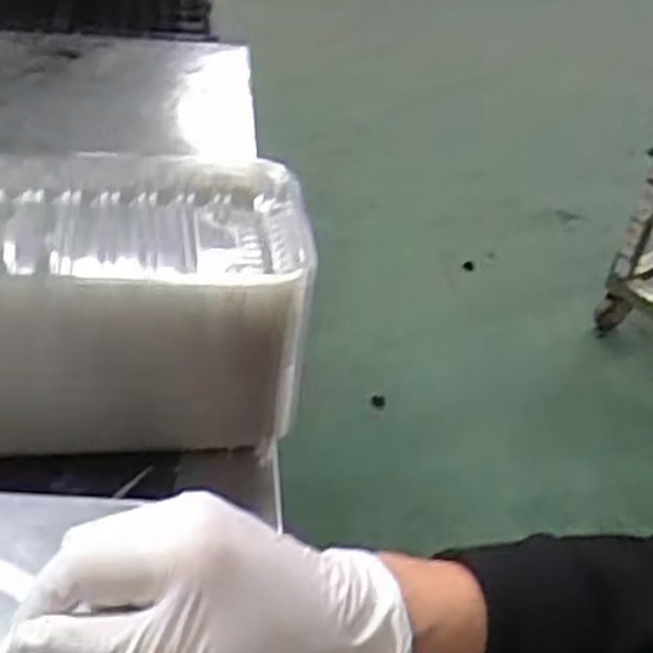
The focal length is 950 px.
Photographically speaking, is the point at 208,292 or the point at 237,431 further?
the point at 237,431

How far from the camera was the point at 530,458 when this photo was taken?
6.328 ft

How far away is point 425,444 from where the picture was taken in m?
1.89

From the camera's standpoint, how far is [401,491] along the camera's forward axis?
1.84 m

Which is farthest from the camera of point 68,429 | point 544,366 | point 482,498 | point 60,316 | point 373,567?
point 544,366

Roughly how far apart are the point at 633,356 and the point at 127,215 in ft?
5.72

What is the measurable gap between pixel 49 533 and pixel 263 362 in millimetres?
188

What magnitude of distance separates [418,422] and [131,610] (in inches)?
63.96

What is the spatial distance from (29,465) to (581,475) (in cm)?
153.1

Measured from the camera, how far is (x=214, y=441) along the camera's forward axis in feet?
2.05

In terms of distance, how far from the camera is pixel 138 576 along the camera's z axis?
31.6 centimetres

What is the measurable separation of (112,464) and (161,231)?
160mm

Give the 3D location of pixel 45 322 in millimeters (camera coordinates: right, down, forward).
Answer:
(-159, -2, 531)

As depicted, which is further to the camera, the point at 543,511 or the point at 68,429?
the point at 543,511

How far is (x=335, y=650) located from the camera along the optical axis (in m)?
0.33

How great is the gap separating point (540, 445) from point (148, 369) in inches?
58.66

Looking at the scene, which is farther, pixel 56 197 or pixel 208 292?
pixel 56 197

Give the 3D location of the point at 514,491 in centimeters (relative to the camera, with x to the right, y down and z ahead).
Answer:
(37.3, 32.9, 189.9)

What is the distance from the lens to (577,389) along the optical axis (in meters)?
2.05

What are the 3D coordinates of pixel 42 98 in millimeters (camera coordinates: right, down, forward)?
(-312, -250, 1031)

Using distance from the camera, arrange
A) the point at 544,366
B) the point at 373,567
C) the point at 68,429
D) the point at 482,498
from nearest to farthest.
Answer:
the point at 373,567
the point at 68,429
the point at 482,498
the point at 544,366

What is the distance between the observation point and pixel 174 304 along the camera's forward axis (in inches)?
21.40

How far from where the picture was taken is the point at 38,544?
449 mm
